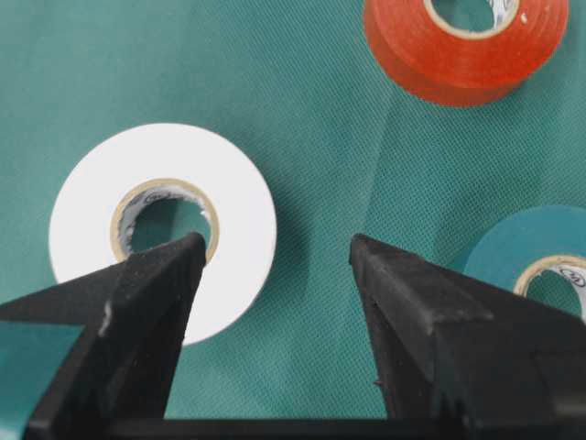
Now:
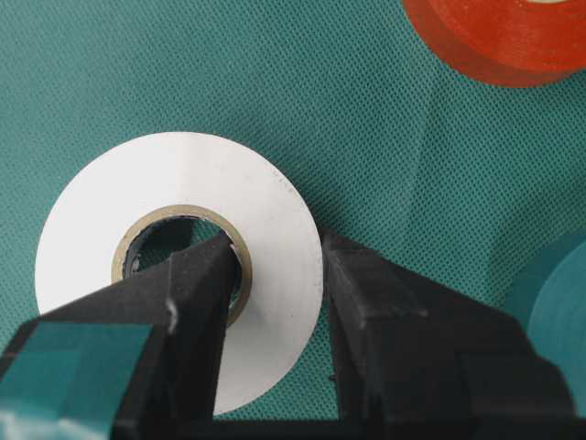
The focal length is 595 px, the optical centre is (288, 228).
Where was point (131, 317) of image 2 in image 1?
on the gripper
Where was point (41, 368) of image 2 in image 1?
on the gripper
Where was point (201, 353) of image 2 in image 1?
on the gripper
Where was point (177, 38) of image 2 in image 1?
[194, 63]
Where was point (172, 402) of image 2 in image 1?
on the gripper
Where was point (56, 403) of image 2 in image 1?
on the gripper
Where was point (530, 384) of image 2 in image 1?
on the gripper
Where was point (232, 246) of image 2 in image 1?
moved
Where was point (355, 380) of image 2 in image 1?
on the gripper
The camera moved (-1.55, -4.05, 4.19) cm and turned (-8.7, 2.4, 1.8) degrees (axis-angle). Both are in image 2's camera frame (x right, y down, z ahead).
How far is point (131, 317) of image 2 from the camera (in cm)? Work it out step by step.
Match in image 1: it moves with the camera, so can't triangulate
Depth ≈ 9.1 cm
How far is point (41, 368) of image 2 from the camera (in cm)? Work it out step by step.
Match in image 1: it moves with the camera, so can't triangulate
Depth ≈ 7.8 cm
